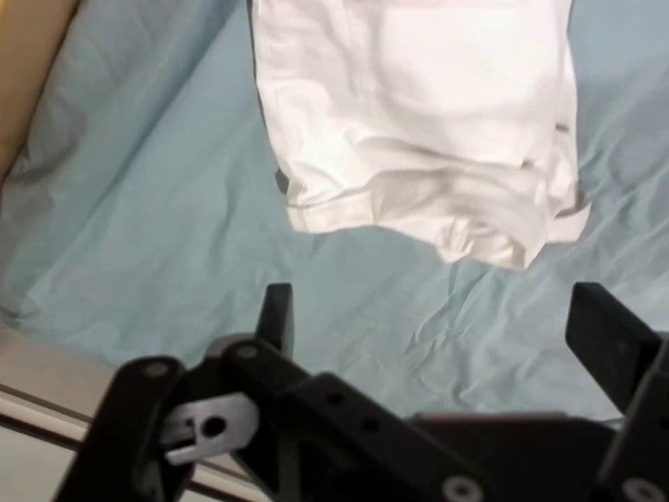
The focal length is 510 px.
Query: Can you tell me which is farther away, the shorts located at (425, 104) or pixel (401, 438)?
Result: shorts located at (425, 104)
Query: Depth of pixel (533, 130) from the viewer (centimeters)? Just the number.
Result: 38.8
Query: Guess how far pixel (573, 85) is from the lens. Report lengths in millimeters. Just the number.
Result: 422
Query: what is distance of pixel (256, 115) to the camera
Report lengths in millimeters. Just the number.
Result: 468
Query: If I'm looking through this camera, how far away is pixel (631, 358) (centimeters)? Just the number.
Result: 12.7
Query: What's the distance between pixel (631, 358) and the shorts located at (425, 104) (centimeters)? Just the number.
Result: 27.7
